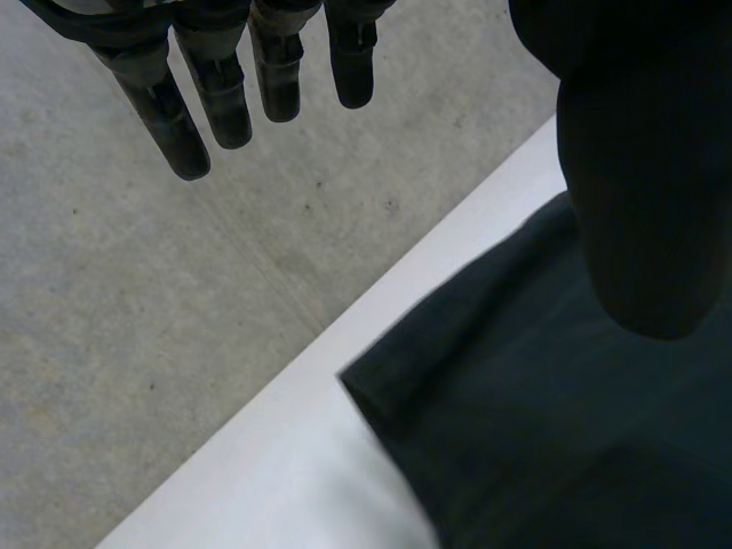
How much farther from the camera is the surface at column 112, row 106 than the surface at column 367, row 466? (Unit: meters) Return JSON.
=> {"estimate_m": 0.230}
How much farther from the camera is the surface at column 198, row 110 than the surface at column 148, row 519? (Unit: meters) Return JSON.
=> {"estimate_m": 0.098}
How much farther from the camera is the surface at column 515, row 216 than the surface at column 287, row 448? (Unit: meters) Return JSON.
=> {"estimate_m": 0.114}
Depth reading at the surface at column 198, row 191? (Unit: meters) Return JSON.
=> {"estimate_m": 0.586}
how far is the surface at column 198, row 191 from the surface at column 367, row 466 in real life
(Unit: meters) Return JSON.
=> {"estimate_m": 0.427}
